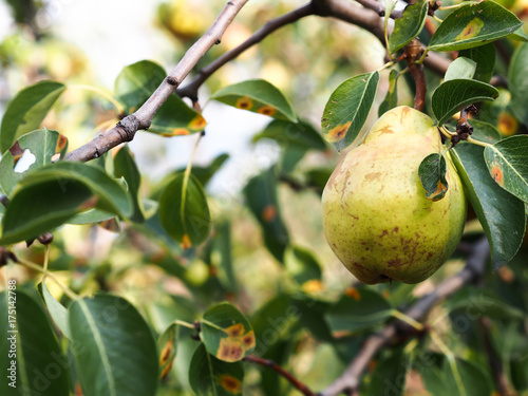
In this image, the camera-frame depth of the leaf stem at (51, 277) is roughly 40.5 centimeters.
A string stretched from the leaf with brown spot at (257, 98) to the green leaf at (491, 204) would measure 15.2 centimeters.
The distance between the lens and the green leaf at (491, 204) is 36.7 centimeters.
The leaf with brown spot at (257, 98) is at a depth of 44.7 centimeters.
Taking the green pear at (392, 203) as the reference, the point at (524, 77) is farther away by 13.0 centimeters.
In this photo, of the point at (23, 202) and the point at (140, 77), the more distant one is the point at (140, 77).
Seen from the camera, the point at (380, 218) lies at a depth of 35.0 centimeters.
